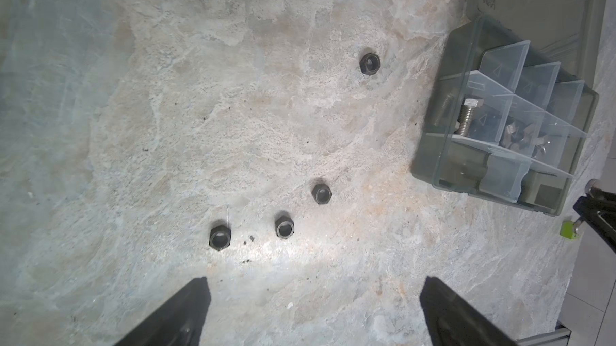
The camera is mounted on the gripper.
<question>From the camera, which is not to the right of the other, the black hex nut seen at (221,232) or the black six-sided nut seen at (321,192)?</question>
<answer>the black hex nut</answer>
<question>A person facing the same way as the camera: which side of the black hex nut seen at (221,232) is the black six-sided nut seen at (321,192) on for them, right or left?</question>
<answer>right</answer>
